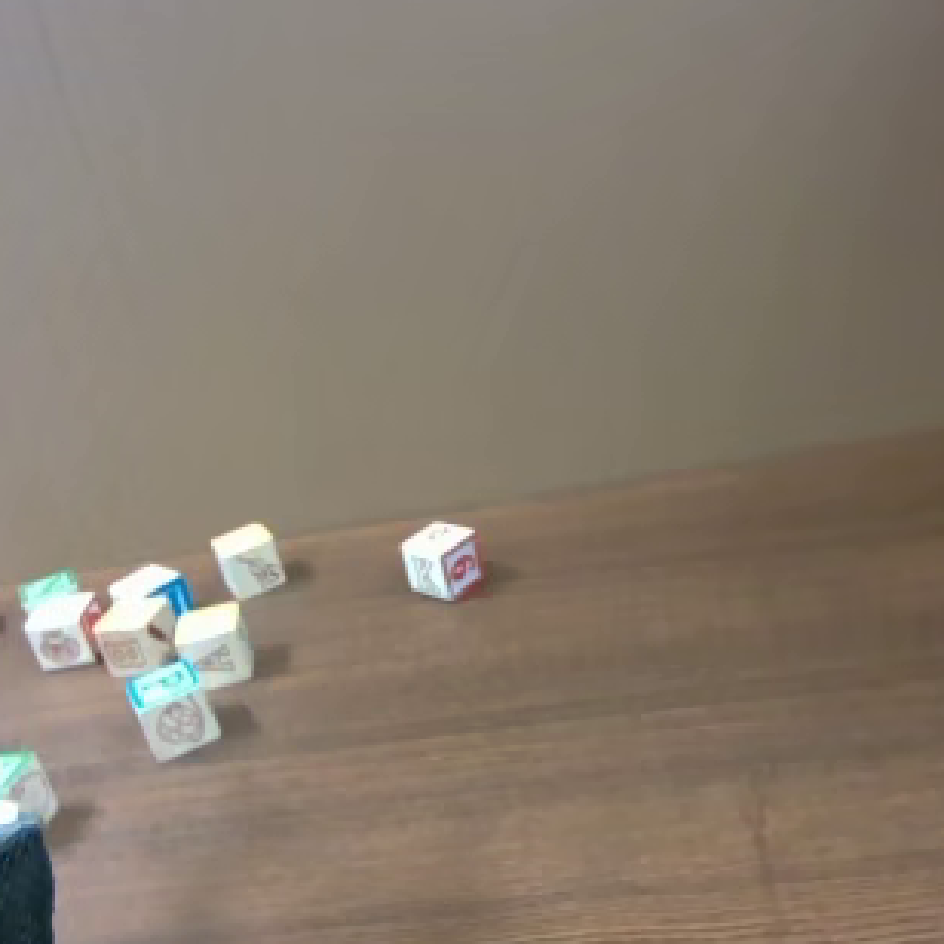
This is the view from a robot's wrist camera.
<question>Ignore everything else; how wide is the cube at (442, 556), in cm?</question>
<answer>4.0 cm</answer>
